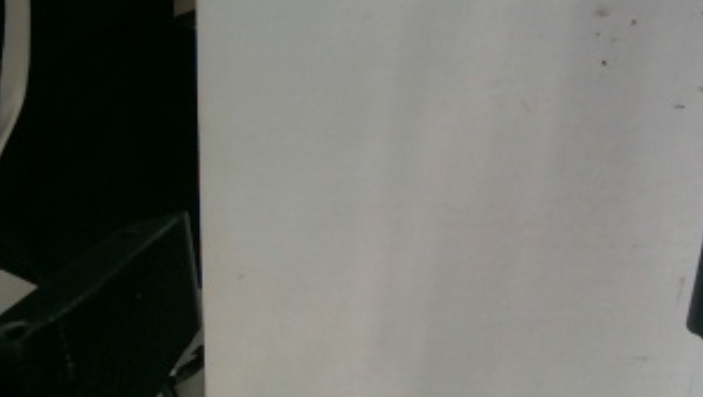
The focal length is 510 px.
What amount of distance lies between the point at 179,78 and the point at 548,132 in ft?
0.820

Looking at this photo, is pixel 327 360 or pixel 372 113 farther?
pixel 327 360

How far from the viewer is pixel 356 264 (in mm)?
251

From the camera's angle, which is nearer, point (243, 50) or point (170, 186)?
point (243, 50)

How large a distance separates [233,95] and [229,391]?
0.494 ft

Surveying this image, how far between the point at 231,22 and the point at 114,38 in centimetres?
15.3

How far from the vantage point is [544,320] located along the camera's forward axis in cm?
24.6

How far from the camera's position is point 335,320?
0.843 feet

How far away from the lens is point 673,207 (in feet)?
0.758

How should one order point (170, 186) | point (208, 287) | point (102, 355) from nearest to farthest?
point (102, 355)
point (208, 287)
point (170, 186)

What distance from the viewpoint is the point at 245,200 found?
251 millimetres

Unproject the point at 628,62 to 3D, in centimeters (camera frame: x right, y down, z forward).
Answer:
(12.6, -6.2, 22.2)

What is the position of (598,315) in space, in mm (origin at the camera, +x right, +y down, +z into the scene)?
(123, 58, 243)

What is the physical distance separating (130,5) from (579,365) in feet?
1.157

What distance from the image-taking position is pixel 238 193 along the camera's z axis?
25.1 cm

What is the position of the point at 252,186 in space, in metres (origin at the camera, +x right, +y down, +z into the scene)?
(-0.046, -0.006, 0.249)

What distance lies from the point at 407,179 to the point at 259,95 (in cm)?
7.9

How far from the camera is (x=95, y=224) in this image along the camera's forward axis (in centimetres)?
35.9

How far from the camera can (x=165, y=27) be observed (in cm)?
36.4

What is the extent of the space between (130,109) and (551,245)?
0.279 meters

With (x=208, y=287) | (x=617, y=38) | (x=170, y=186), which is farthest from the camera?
(x=170, y=186)

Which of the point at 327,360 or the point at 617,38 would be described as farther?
the point at 327,360

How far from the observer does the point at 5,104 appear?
12.89 inches
